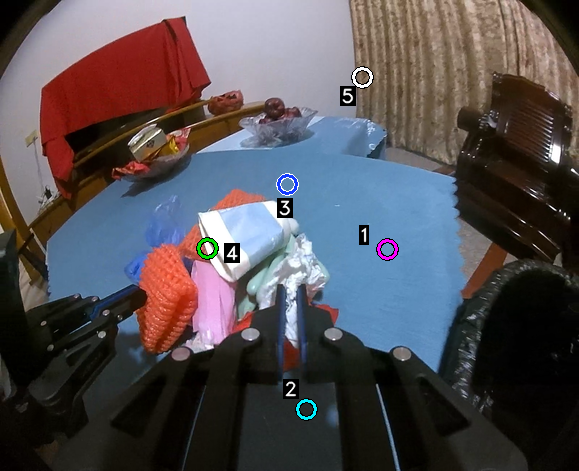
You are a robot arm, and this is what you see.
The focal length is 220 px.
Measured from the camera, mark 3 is 42.7 cm away.
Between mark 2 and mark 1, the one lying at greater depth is mark 1.
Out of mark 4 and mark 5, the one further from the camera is mark 5.
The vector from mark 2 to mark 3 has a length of 37.6 cm.
